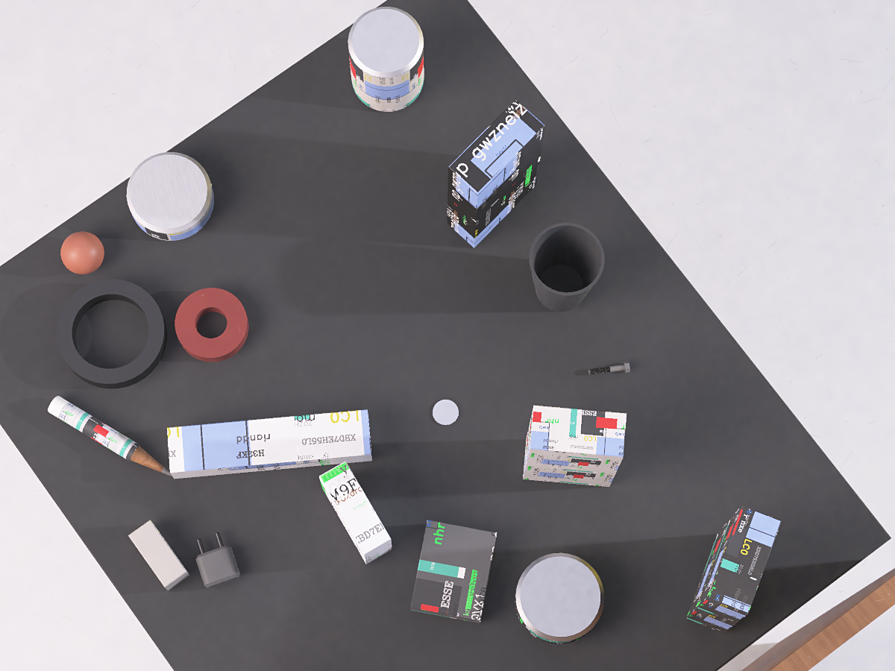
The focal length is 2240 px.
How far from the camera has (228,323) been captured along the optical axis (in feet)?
7.266

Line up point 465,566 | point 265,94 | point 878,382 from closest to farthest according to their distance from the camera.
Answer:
point 465,566
point 265,94
point 878,382

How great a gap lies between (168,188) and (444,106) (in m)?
0.295

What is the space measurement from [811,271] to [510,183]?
1120 millimetres

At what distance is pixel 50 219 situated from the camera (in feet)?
10.464

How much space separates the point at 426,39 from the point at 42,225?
1.054 metres

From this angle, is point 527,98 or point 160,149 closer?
point 527,98

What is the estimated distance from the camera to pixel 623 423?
204.3 centimetres

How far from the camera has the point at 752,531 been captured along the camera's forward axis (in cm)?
201.1

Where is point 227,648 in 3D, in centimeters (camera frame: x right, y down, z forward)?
(-21.2, 30.2, 216.0)

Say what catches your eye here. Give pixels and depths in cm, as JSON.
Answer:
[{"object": "box", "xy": [269, 443], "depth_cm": 216.9}, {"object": "coin", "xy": [445, 412], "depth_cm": 221.3}]

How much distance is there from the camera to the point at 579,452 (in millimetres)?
2036

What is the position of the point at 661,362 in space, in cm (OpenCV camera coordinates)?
(21.4, 2.7, 222.8)

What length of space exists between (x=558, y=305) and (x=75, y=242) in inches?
18.91

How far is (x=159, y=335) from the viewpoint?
2.206m

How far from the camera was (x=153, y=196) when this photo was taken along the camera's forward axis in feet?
7.309

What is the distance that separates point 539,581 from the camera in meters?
2.142

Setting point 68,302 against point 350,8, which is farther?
point 350,8
